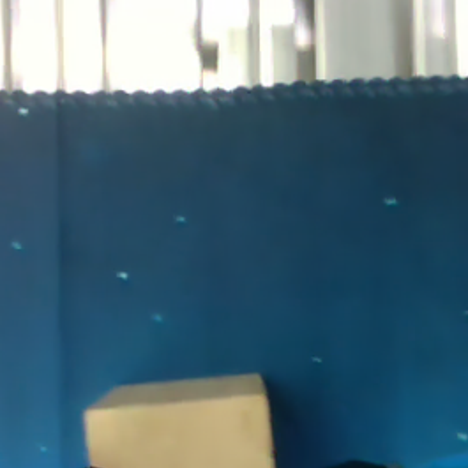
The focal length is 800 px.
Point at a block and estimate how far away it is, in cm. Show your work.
Location: (179, 433)
Edge pixels: (87, 448), (271, 436)
Apparent size = √((271 − 87)² + (448 − 436)²) = 184 px
Actual size ≈ 5.9 cm
Depth = focal length × actual size ÷ apparent size = 800 × 5.9 ÷ 184 = 25.7 cm
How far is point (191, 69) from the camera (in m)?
0.325
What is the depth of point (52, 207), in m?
0.321
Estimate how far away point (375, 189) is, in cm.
32.0
